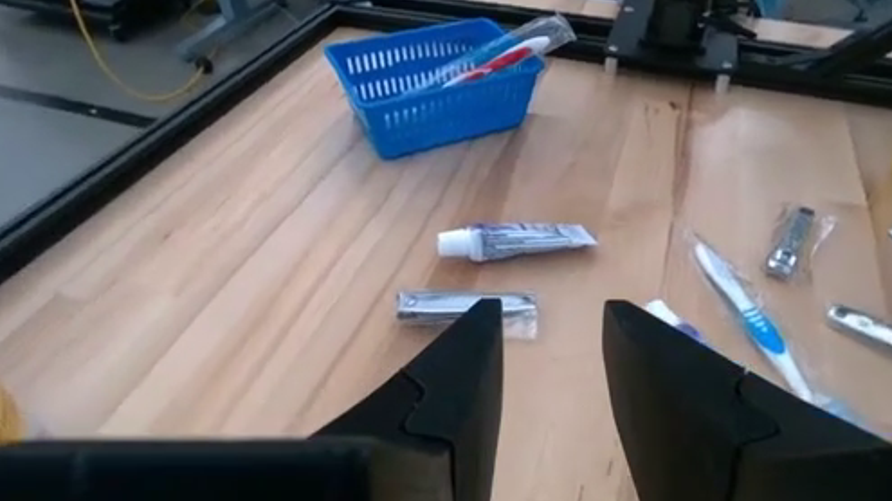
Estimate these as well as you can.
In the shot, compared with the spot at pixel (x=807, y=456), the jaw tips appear higher.
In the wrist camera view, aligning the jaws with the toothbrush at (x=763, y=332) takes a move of 13.8 centimetres to the right and 11.3 centimetres down.
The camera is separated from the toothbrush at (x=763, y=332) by 33.1 centimetres.
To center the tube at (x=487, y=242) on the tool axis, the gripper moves 2.0 centimetres to the left and 7.8 centimetres down.
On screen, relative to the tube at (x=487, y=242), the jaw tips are lower.
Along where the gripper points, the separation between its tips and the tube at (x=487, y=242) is 24.5 centimetres.
